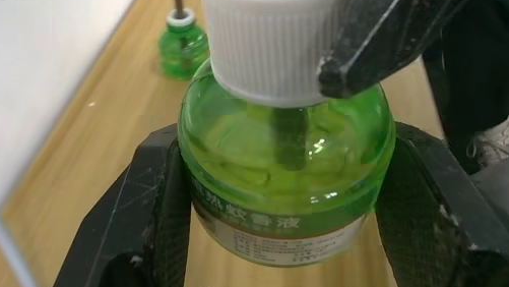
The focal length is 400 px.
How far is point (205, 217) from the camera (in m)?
0.078
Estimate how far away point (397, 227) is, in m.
0.075
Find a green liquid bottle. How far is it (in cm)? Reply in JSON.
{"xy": [289, 179], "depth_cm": 6.7}
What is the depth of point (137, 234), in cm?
6.0
